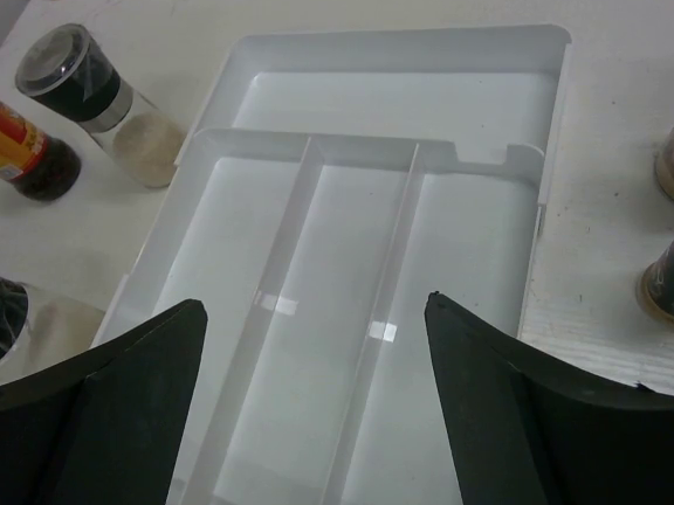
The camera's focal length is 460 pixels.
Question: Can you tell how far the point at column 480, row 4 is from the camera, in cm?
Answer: About 38.2cm.

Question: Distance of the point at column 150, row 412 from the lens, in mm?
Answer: About 104mm.

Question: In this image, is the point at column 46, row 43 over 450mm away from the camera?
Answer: Nope.

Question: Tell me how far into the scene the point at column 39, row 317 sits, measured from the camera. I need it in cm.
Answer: About 29.3cm.

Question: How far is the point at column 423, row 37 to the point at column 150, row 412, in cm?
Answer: About 32.3cm.

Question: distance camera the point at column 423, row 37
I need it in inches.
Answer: About 13.3in.

